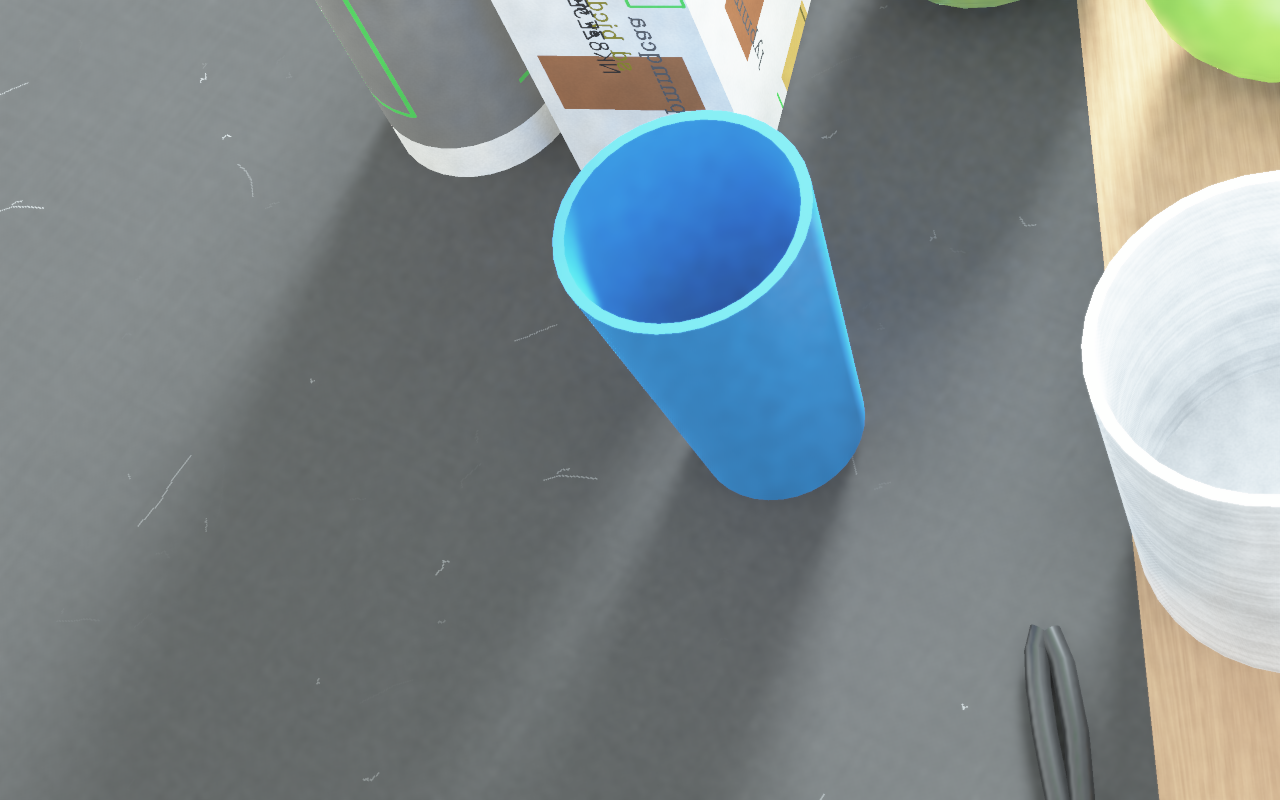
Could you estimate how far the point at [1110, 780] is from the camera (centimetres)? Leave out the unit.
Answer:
68.8
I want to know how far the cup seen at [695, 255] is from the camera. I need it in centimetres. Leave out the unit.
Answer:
74.2
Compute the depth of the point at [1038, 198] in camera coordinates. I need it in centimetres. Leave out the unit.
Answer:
78.5
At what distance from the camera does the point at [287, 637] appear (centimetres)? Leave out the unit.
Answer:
78.2
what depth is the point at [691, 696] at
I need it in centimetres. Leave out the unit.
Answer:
73.5
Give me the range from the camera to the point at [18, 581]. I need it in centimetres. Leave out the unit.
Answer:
82.1
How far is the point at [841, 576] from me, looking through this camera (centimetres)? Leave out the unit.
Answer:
74.0
